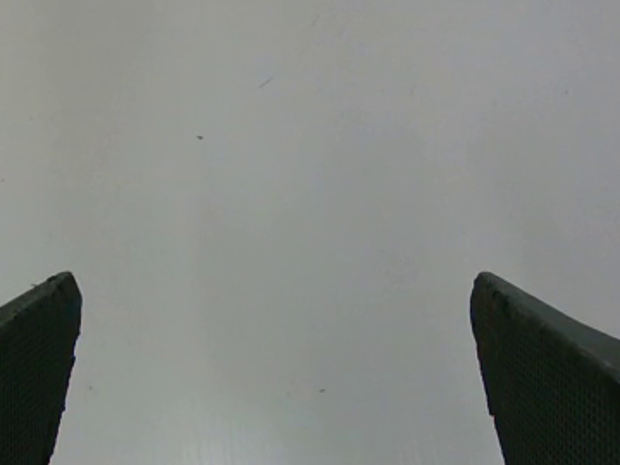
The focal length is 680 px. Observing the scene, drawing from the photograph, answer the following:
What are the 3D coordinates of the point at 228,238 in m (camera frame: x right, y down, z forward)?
(-0.058, 0.004, 0.478)

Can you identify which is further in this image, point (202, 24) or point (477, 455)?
point (202, 24)

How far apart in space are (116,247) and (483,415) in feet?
0.910

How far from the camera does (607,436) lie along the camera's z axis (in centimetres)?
9.0

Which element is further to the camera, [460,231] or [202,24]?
[202,24]

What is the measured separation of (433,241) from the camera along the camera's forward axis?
44.8 centimetres

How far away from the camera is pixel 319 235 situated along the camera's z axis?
46.5cm

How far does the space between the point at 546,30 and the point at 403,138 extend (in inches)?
5.07

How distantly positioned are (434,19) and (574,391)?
0.441 metres

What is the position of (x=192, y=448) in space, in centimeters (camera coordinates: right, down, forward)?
(-7.7, 13.9, 43.9)

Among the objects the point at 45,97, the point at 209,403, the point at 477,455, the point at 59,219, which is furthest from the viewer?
the point at 45,97

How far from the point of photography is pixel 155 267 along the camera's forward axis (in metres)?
0.482

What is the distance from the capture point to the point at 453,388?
419mm

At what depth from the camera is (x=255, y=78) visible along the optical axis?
513mm

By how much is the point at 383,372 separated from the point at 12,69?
1.327 ft

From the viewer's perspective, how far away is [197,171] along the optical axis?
1.637 feet

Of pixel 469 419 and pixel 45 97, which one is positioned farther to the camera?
pixel 45 97

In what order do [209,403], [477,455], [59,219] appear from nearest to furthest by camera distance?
[477,455], [209,403], [59,219]

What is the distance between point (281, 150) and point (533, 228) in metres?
0.181

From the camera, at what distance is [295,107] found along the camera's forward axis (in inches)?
19.63

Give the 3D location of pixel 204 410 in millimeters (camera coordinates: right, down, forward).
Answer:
(-70, 116, 445)

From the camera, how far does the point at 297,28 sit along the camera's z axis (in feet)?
1.706
